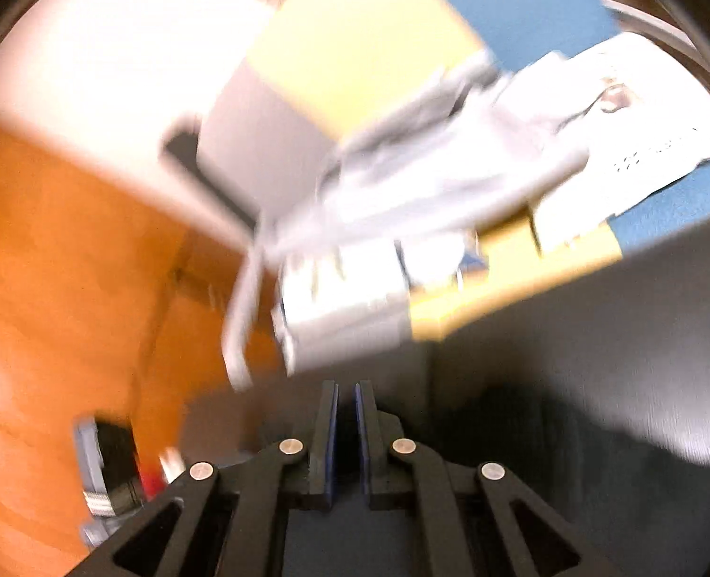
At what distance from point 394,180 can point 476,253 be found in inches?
7.00

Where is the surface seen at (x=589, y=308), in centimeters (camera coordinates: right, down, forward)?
(14.9, 0.9, 13.9)

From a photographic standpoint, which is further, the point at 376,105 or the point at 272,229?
the point at 272,229

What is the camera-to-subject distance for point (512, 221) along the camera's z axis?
41.5 centimetres

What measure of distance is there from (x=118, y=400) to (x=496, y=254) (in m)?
1.196

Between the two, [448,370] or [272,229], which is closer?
[448,370]

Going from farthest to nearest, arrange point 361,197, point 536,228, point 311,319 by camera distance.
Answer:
1. point 311,319
2. point 361,197
3. point 536,228

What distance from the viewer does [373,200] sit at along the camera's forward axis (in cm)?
47.5

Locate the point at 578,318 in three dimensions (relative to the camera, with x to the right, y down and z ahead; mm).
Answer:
(142, 16, 143)

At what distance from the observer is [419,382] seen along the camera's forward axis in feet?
0.673

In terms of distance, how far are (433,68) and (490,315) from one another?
1.667ft

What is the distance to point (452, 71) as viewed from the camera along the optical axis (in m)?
0.396

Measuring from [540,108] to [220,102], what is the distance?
28.44 inches

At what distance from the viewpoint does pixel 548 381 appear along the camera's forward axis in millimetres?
140

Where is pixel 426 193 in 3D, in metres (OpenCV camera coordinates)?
(0.108, -0.142, 0.410)

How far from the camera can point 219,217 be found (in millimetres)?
1233

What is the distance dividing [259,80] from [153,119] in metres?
0.615

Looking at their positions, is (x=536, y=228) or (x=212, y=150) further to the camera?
(x=212, y=150)

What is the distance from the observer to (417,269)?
44.6cm

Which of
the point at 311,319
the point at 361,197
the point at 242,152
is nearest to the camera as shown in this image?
the point at 361,197

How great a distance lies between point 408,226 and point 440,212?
0.191 feet

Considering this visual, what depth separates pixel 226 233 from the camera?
4.329ft

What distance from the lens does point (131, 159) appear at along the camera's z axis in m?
0.912
